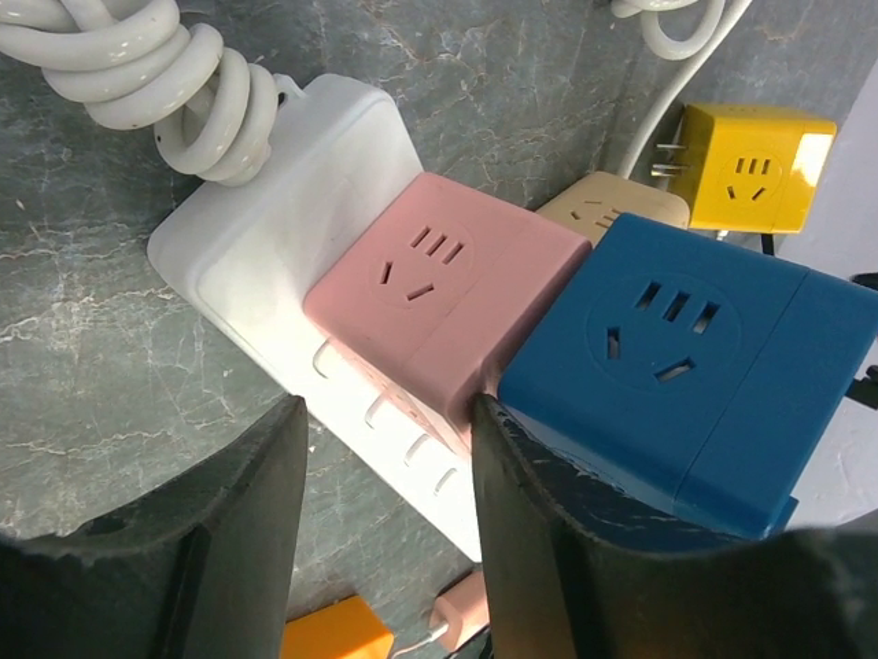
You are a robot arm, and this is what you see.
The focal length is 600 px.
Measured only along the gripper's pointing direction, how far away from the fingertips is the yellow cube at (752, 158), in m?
0.180 metres.
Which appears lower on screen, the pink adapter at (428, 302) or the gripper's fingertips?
The gripper's fingertips.
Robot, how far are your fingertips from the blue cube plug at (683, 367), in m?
0.069 metres.
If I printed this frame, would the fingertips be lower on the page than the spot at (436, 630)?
No.
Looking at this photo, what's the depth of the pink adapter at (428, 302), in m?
0.150 metres.
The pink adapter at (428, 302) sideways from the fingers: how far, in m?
Right by 0.011 metres.
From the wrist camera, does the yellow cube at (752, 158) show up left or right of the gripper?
Right.
